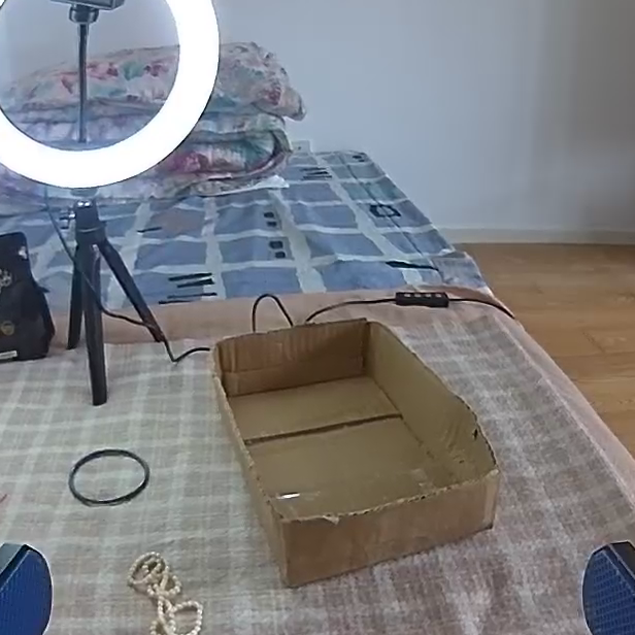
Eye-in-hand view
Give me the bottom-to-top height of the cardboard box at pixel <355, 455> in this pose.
About 0.067 m

